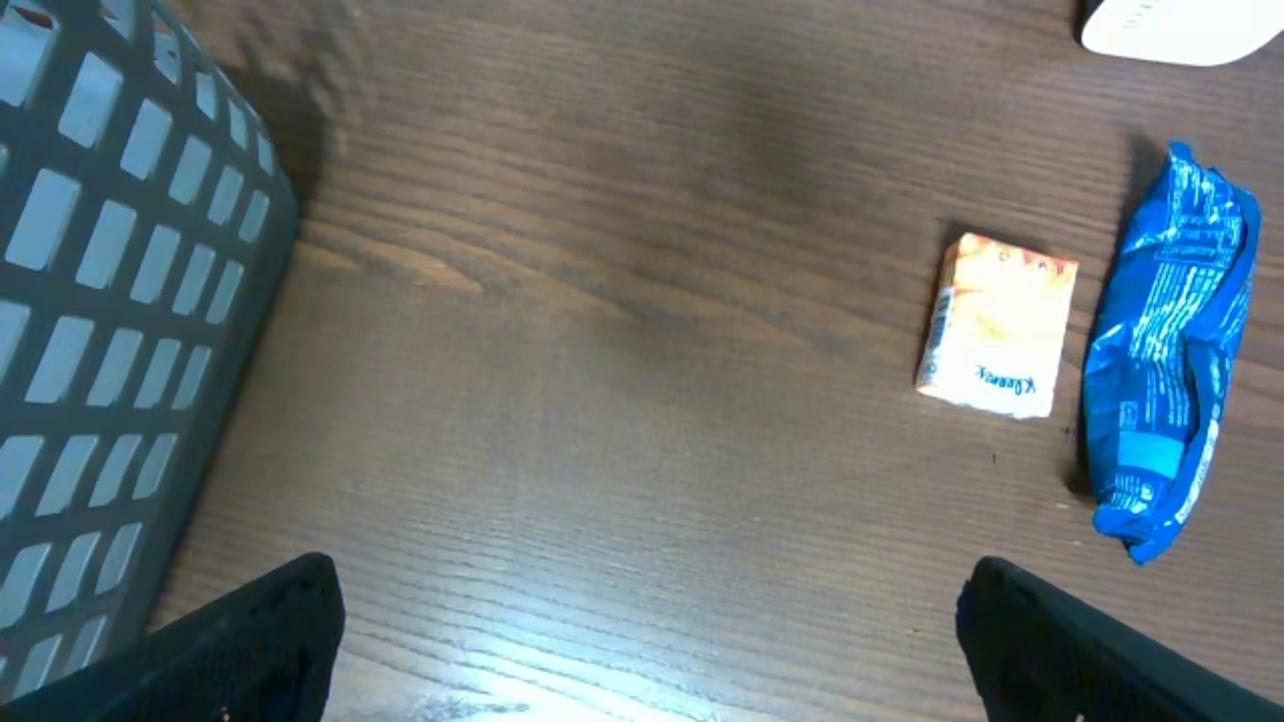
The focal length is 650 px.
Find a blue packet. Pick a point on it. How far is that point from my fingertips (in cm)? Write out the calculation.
Where the fingertips would meet: at (641, 594), depth: about 9.5 cm
Blue packet: at (1174, 309), depth: about 30.1 cm
Ahead = object depth - fingertip depth = 30.1 - 9.5 = 20.6 cm
Right of the fingertips: about 24.6 cm
Down from the fingertips: about -5.9 cm
Straight-line distance = sqrt(ahead^2 + right^2 + down^2) = sqrt(20.6^2 + 24.6^2 + (-5.9)^2) = 32.6 cm
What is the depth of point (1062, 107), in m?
0.340
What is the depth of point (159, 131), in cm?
20.6
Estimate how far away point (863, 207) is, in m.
0.331
